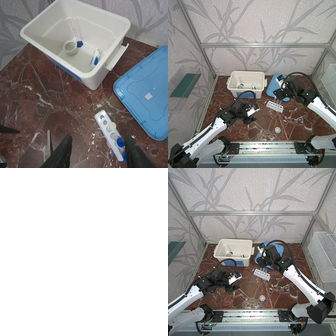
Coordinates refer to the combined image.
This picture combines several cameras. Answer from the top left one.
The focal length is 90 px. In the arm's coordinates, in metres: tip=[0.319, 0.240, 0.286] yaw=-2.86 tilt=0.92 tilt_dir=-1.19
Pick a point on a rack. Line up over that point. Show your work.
Rack: at (101, 116)
Going straight down, the gripper lands at: (104, 134)
Gap right in the image ≈ -0.007 m
Gap up in the image ≈ 0.052 m
Image right, in the arm's axes = (cos(yaw), sin(yaw)) = (cos(-2.86), sin(-2.86)) = (-0.961, -0.278)
Image up, in the arm's axes = (-sin(yaw), cos(yaw)) = (0.278, -0.961)
Move = gap right × image right + gap up × image up = -0.007 × (-0.961, -0.278) + 0.052 × (0.278, -0.961) = (0.021, -0.048) m
Goal = tip + move = (0.319, 0.240) + (0.021, -0.048) = (0.340, 0.192) m
Distance to move = √(0.021² + (-0.048)²) = 0.052 m
Lined up before the move (within 0.02 m)? 0.052 ≥ 0.02, so no
